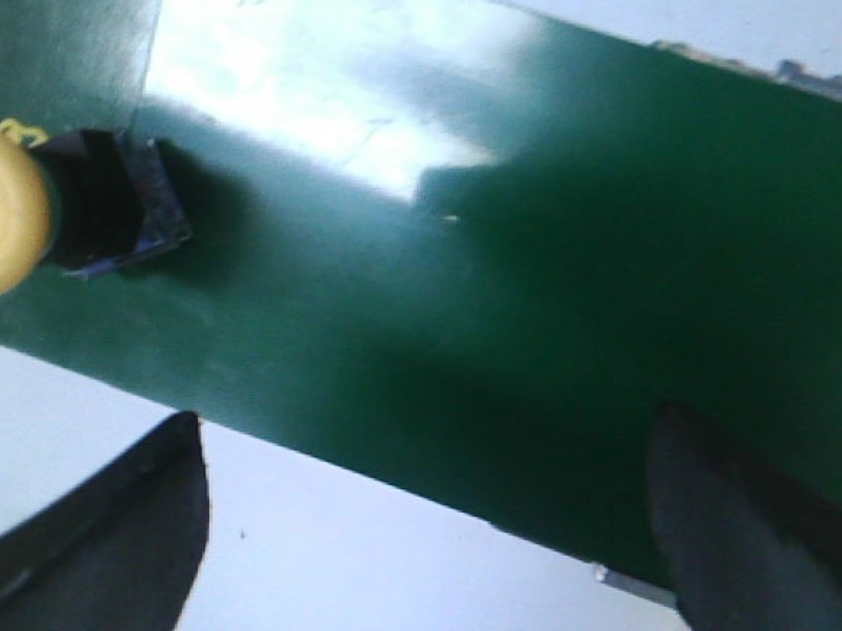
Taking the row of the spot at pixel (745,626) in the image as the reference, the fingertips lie above it.
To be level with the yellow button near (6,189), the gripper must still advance 1.4 inches.
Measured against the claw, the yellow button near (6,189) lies left.
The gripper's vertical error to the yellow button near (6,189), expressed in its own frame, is 1.4 inches up.
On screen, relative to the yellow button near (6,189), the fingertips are lower.
